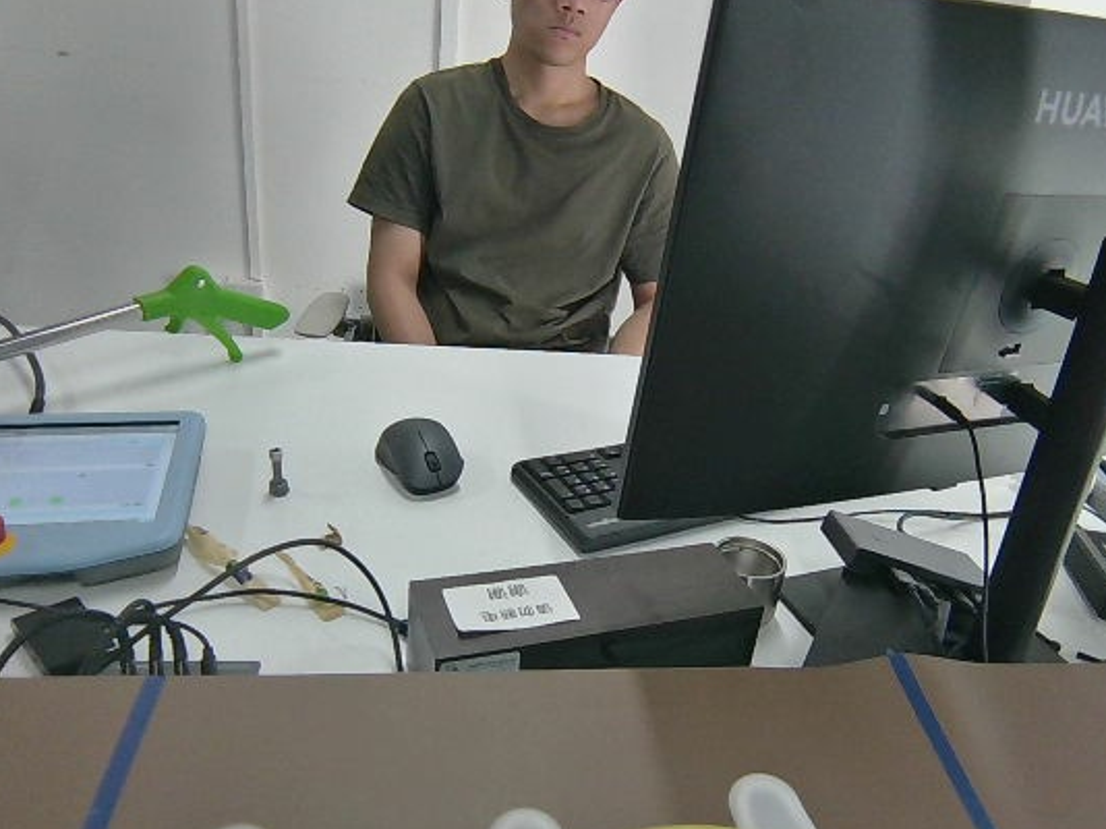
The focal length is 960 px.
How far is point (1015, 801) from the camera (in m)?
0.472
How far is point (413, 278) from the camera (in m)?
1.471
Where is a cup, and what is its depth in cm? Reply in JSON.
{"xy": [757, 560], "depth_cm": 75.0}
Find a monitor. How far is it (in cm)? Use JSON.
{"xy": [904, 154], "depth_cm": 52.4}
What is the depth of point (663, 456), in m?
0.582
